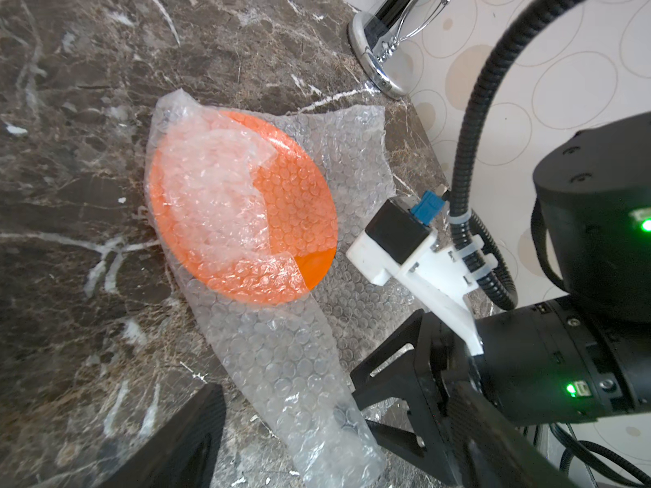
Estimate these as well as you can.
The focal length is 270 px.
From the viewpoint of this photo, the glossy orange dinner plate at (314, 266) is 235 millimeters away.
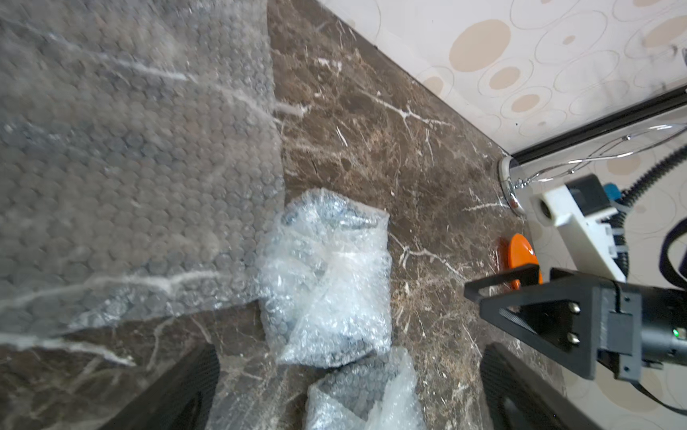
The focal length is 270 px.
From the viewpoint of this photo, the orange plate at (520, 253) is 585 millimeters away.
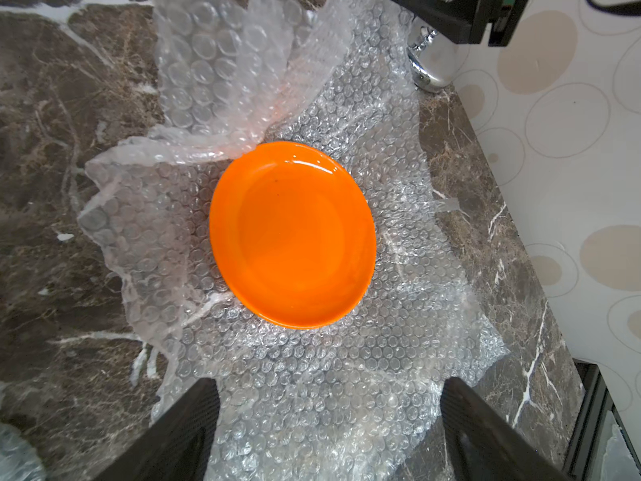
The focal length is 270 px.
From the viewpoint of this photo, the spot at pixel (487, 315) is 356 millimeters away.
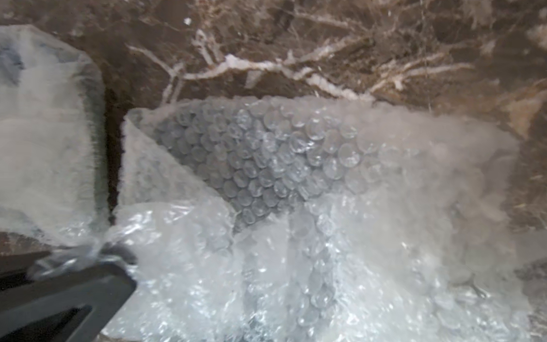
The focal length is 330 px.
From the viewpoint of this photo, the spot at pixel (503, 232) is 126 millimeters away.
